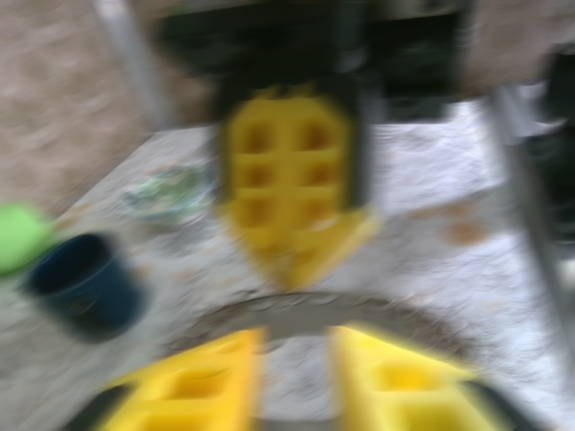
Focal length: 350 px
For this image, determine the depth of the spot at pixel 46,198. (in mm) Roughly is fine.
617
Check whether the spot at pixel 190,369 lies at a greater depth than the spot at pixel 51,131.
nope
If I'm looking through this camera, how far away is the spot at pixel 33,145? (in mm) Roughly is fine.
597
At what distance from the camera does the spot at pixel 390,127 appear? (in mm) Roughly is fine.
597
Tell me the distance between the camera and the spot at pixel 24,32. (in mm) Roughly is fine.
584
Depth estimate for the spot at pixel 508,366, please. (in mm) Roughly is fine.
263
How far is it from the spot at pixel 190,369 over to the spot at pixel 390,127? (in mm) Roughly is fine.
588
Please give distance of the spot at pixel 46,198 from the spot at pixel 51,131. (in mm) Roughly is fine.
123
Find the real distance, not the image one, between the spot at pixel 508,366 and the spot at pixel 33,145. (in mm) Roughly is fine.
733
